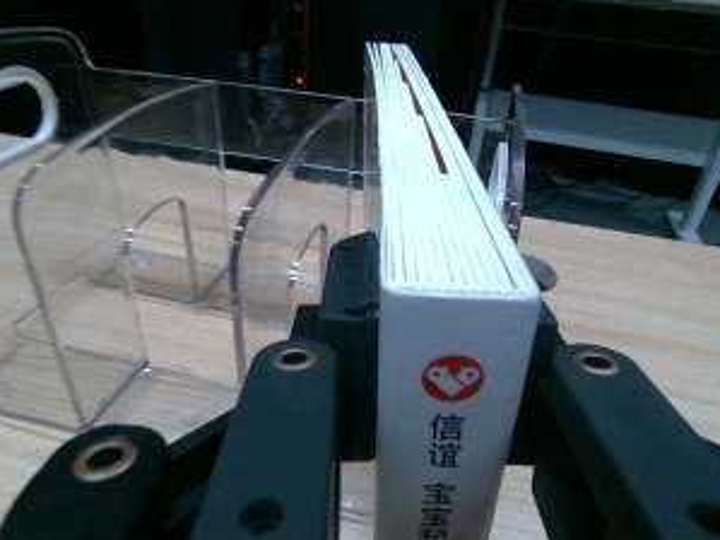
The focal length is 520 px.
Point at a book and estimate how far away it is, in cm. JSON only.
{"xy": [439, 215], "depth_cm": 8.4}
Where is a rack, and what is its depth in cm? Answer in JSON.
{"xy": [90, 227], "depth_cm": 21.0}
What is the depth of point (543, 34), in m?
1.566
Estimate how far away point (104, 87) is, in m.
0.291
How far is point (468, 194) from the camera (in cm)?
9.3
